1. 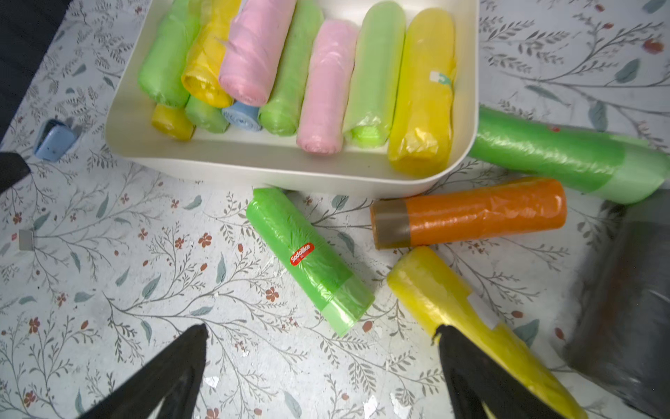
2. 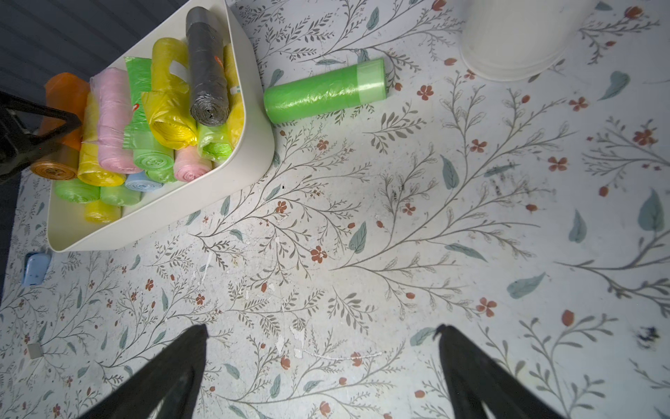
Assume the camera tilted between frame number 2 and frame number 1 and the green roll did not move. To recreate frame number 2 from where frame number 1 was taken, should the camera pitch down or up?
Down
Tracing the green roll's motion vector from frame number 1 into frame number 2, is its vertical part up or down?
Up
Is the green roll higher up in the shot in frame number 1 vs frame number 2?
No
